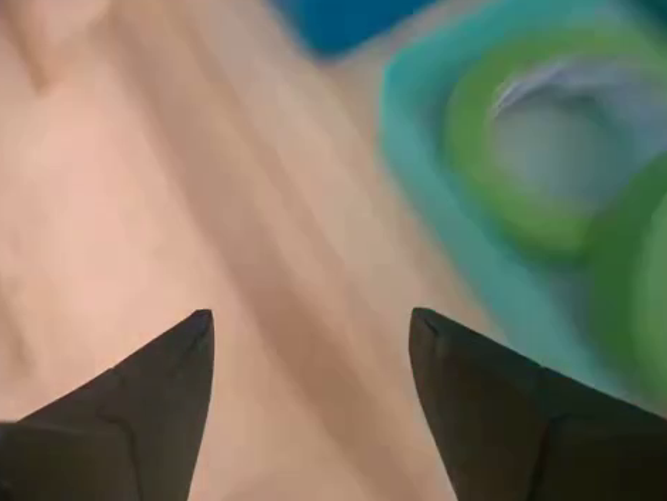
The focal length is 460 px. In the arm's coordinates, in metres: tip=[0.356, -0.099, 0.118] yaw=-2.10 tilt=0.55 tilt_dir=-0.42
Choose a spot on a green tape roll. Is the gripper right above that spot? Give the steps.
Green tape roll: at (653, 232)
Spot straight below the gripper: (310, 334)
Error right in the image: about 0.126 m
Error up in the image: about 0.036 m
Image right, in the arm's axes = (cos(yaw), sin(yaw)) = (cos(-2.10), sin(-2.10)) = (-0.505, -0.863)
Image up, in the arm's axes = (-sin(yaw), cos(yaw)) = (0.863, -0.505)
Move = error right * image right + error up * image up = 0.126 * (-0.505, -0.863) + 0.036 * (0.863, -0.505) = (-0.033, -0.127) m
New position = tip + move = (0.356, -0.099) + (-0.033, -0.127) = (0.323, -0.226) m
Distance to move = sqrt((-0.033)^2 + (-0.127)^2) = 0.131 m
Lined up (within 0.02 m)? 0.131 >= 0.02, so no
